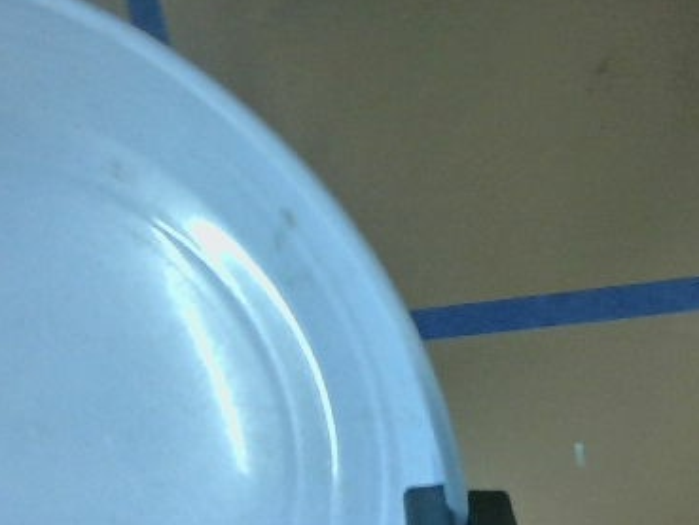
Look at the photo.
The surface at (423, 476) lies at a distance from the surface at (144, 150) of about 7.4 cm.
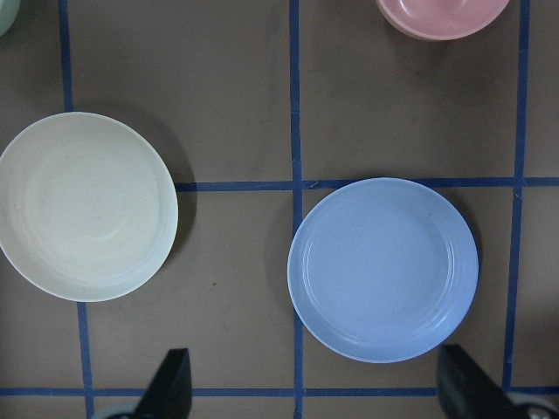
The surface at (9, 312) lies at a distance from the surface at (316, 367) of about 36.3 cm.
